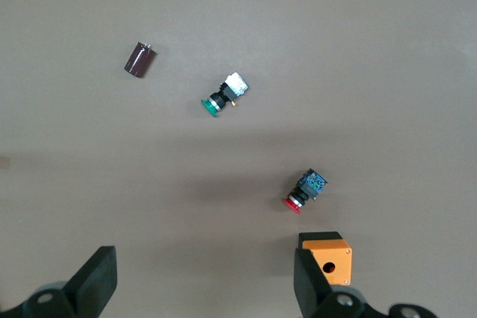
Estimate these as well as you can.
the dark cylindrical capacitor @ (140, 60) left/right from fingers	12.9 cm left
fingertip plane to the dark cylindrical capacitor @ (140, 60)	35.0 cm
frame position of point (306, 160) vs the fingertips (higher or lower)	higher
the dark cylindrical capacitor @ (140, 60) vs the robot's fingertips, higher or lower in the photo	higher
